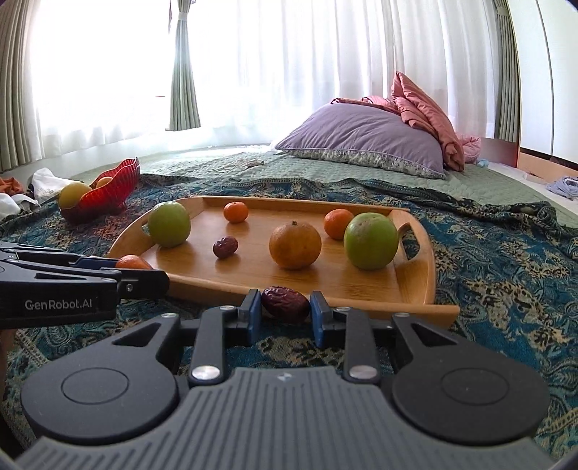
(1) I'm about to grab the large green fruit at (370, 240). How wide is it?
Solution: Roughly 6 cm
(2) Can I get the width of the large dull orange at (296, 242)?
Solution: Roughly 5 cm
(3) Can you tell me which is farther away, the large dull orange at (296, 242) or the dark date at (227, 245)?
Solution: The dark date
